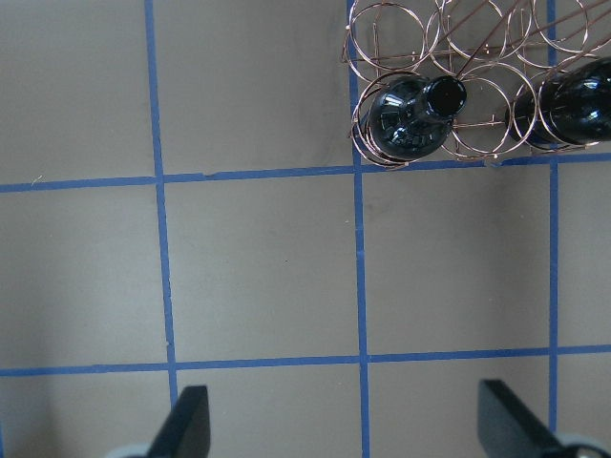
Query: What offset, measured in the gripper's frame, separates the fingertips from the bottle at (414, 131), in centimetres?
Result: right 7.4, up 11.9, forward 20.7
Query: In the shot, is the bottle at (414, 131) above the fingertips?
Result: yes
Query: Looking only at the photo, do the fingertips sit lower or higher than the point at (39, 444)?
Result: higher
